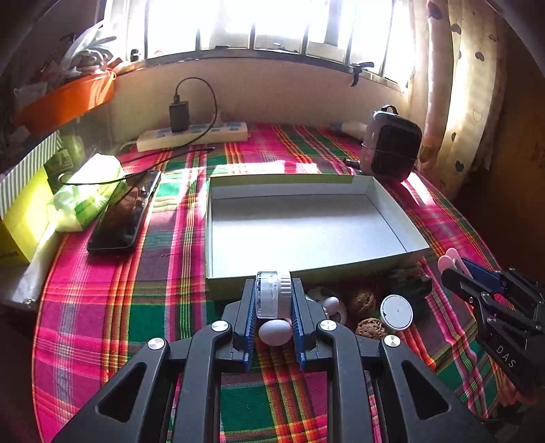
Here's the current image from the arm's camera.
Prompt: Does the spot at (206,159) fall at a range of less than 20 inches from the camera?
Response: Yes

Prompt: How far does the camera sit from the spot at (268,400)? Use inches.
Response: Approx. 4.6 inches

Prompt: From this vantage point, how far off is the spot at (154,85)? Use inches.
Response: Approx. 14.6 inches

